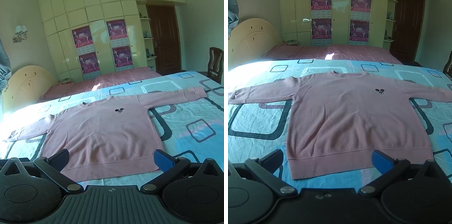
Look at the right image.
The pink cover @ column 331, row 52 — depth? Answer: 178.1 centimeters.
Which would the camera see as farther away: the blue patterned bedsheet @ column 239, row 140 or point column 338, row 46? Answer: Point column 338, row 46.
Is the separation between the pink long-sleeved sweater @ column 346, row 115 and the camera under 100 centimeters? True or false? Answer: True.
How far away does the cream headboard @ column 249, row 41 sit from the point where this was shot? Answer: 124.3 centimeters.
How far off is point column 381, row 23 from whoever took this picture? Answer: 234.3 centimeters.
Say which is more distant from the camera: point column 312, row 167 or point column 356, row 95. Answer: Point column 356, row 95.
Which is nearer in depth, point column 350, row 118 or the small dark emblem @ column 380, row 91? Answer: Point column 350, row 118.
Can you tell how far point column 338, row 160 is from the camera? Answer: 35.5 centimeters.
